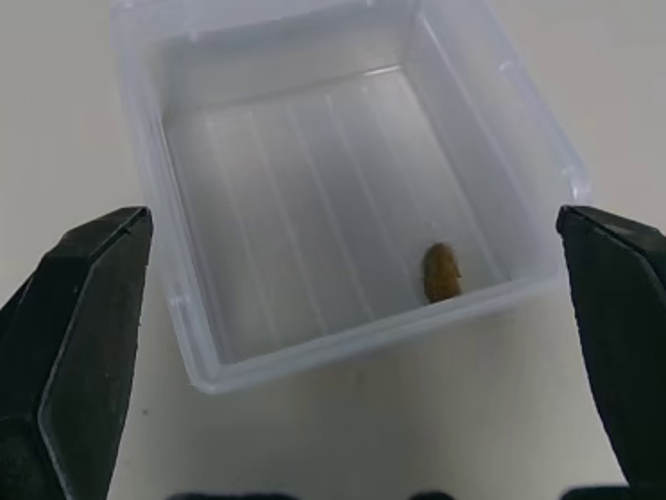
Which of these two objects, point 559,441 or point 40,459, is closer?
point 40,459

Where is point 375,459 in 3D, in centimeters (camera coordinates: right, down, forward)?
(1.0, 5.2, 18.3)

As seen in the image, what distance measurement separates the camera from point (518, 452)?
185mm

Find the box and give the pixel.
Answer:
(328, 67)

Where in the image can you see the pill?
(437, 271)

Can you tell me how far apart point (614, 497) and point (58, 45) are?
0.773 feet

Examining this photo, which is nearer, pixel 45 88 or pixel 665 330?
pixel 665 330

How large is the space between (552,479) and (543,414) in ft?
0.05

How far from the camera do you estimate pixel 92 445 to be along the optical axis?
9.0 centimetres

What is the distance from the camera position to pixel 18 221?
0.21 meters

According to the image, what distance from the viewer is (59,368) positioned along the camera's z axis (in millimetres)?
81

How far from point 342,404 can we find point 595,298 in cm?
9.1

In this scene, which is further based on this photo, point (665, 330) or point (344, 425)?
point (344, 425)

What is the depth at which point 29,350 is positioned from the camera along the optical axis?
0.271 feet

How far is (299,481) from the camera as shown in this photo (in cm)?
17.9

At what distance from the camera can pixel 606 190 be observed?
0.22 meters

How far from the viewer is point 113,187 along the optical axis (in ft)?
0.70

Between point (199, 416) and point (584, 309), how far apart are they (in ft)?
0.35

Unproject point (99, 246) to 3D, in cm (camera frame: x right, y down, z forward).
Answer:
(-3.4, -0.1, 10.2)
